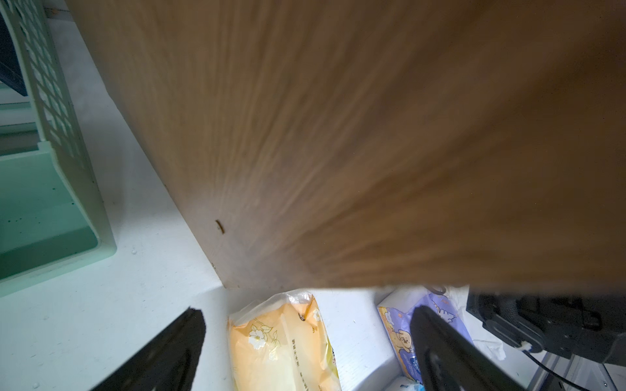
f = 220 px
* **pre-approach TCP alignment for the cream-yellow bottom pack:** 2.8 centimeters left and 13.8 centimeters down
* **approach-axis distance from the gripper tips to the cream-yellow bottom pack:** 6.5 centimeters
